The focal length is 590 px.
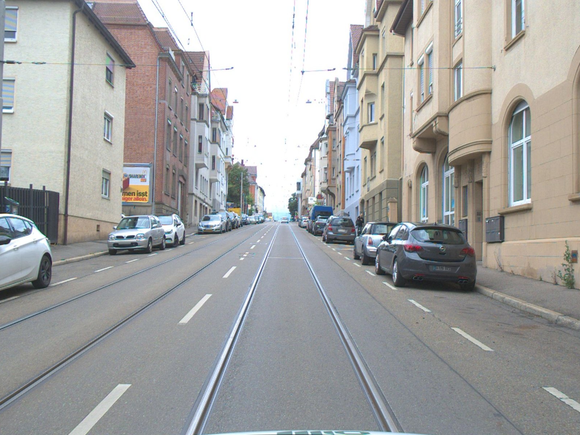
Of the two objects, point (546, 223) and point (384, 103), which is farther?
point (384, 103)

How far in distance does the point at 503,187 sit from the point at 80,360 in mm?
13237

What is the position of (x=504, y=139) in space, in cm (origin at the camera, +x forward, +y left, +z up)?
(1645, -603, 211)

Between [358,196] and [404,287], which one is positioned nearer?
[404,287]

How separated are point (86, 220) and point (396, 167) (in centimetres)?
1754

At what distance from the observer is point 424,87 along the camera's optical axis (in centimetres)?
2238

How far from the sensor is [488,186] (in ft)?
56.8

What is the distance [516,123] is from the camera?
1639cm

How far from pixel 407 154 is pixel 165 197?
21493mm

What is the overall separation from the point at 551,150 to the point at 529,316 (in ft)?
16.7

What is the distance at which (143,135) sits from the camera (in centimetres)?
4352

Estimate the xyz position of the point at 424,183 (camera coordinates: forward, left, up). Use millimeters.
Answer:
(26741, -6145, 1459)

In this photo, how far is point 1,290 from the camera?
9.75m

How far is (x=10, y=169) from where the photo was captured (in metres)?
23.8

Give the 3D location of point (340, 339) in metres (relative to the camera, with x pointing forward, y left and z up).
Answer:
(7.51, -0.65, -1.49)

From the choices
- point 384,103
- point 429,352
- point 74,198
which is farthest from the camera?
point 384,103

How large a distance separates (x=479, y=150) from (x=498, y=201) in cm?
162

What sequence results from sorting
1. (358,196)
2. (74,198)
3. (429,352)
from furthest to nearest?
(358,196) → (74,198) → (429,352)

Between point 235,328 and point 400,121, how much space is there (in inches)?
1106

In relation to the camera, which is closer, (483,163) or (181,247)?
(483,163)

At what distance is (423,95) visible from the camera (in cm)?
2301

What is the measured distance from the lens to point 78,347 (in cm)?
667

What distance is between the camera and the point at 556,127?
521 inches
